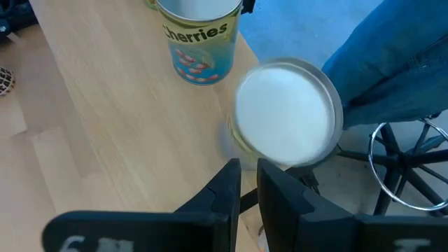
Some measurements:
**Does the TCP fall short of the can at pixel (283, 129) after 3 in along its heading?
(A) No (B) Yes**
(A)

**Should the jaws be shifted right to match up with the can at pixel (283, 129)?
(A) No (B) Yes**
(B)

